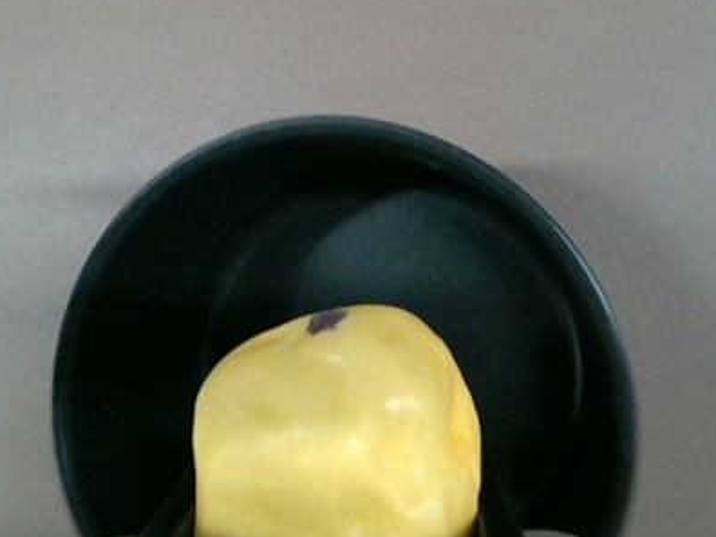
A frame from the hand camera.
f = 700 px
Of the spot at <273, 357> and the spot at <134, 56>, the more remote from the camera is the spot at <134, 56>.
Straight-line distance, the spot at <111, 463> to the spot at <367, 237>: 11.3 centimetres.
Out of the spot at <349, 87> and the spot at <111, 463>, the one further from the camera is the spot at <349, 87>.
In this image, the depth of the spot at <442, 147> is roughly 18.5 centimetres.
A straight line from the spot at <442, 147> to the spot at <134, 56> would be 17.5 centimetres long.
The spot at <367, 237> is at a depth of 25.8 centimetres.
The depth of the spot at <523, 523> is 24.3 centimetres.
